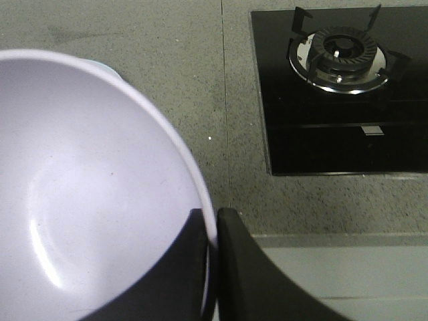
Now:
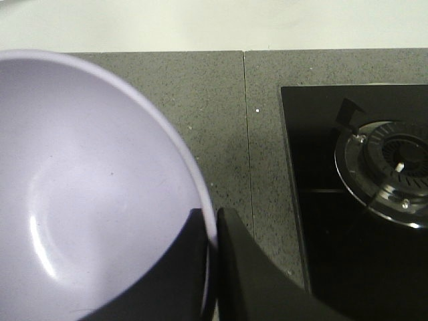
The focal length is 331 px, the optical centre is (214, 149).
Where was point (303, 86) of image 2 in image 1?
[269, 11]
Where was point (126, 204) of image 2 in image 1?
moved
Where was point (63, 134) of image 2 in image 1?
moved
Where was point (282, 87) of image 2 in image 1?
[252, 12]
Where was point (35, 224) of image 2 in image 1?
moved
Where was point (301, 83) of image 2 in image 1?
[268, 9]
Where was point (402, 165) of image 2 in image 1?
[337, 52]
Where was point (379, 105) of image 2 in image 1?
[327, 20]
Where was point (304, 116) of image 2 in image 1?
[268, 30]
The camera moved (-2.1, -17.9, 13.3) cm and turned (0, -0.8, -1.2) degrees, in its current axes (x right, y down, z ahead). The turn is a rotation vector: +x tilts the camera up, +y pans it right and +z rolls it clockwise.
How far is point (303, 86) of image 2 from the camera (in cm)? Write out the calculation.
Match in image 1: (269, 11)
Lens distortion: small
Corrected for the turn = (269, 11) rotated by (0, 0.8, 1.2) degrees = (277, 12)
Shift in y = 12 - 86 = -74 px
Pixels from centre = 12 - 149 = -137 px
Depth = (focal length * move down - pixels from centre * move ahead) / shift = (331 * (-17.9) - (-137) * 13.3) / (-74) = (-5924.9 - (-1822.1)) / (-74) = -4102.8 / (-74) = 55.4 cm
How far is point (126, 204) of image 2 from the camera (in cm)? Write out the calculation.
Match in image 1: it moved, so can't triangulate
Depth ~ 15.8 cm
